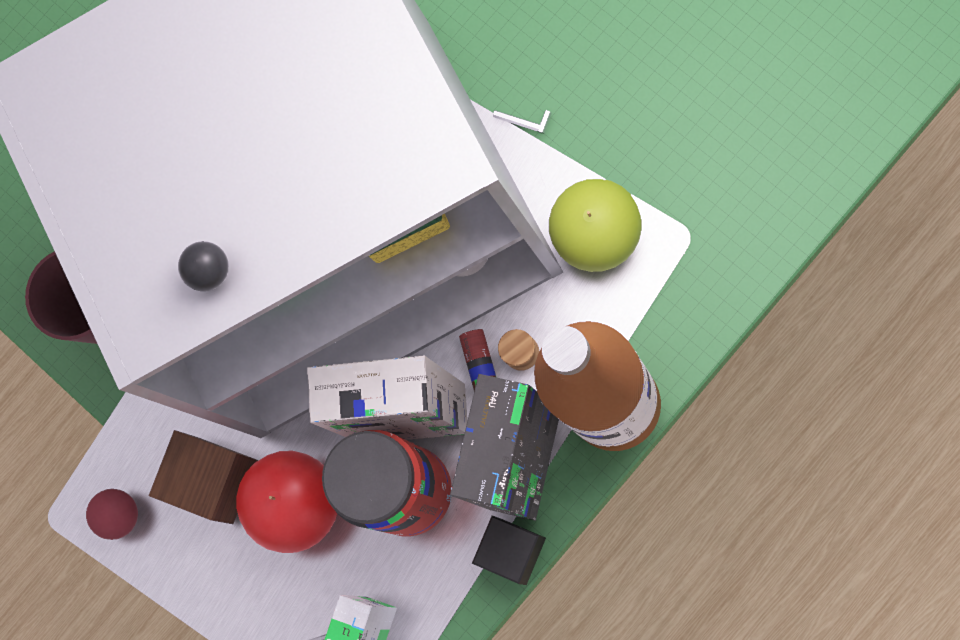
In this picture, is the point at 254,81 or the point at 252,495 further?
the point at 252,495

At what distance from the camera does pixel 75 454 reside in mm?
2544

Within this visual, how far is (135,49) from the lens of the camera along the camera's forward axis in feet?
4.074

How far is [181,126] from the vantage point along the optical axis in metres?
1.226

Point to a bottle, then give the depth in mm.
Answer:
(597, 385), 1232 mm

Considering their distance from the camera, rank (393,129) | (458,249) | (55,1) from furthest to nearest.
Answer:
(55,1) > (458,249) > (393,129)

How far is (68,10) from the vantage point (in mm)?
1612

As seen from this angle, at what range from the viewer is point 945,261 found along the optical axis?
236.6 cm

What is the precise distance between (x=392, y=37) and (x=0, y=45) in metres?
0.560

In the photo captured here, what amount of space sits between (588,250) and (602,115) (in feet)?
0.474

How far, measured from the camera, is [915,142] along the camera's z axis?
240.0 centimetres

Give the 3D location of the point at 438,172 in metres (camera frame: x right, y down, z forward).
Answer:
(-0.028, -0.098, 1.186)

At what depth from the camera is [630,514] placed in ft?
7.828

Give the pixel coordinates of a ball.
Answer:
(111,514)

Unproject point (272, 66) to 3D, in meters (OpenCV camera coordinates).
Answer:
(-0.142, -0.174, 1.221)

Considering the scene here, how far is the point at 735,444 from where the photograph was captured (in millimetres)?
2376

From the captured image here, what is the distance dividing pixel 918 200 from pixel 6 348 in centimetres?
130.7

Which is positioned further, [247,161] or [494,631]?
[494,631]

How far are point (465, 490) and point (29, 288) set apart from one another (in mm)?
421
